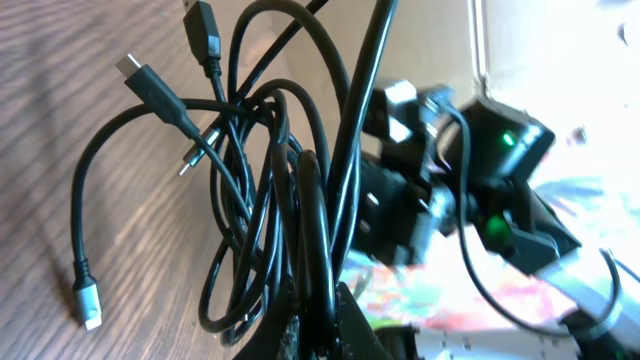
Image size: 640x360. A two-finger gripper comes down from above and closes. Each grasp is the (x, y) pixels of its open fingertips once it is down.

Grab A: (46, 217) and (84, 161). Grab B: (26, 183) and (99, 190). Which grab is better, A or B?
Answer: B

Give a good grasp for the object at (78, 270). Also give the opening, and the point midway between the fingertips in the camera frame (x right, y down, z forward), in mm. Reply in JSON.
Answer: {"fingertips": [[44, 234], [92, 227]], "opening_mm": 28, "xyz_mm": [-145, 29, 186]}

